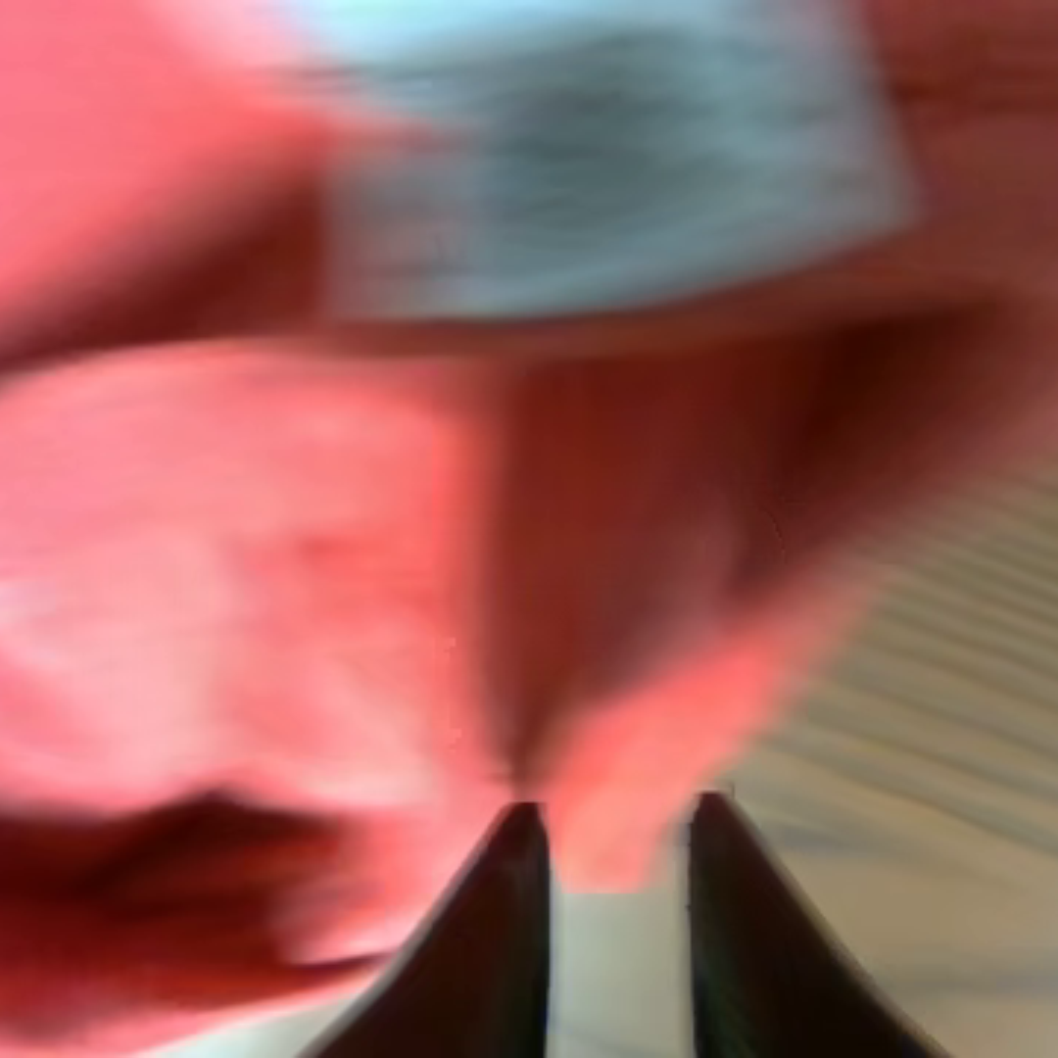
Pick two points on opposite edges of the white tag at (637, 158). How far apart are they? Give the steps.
Actual size ~ 6.5 cm
Edges: (377, 158), (897, 158)
Size in pixels = 897 - 377 = 520 px
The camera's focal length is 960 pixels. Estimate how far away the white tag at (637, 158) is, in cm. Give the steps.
Distance from the camera = focal length * actual size / size in pixels = 960 * 6.5 / 520 = 12.0 cm
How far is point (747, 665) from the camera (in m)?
0.152
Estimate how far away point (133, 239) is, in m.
0.127
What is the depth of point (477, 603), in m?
0.139
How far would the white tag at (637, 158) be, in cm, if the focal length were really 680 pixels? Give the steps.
Distance from the camera = focal length * actual size / size in pixels = 680 * 6.5 / 520 = 8.5 cm
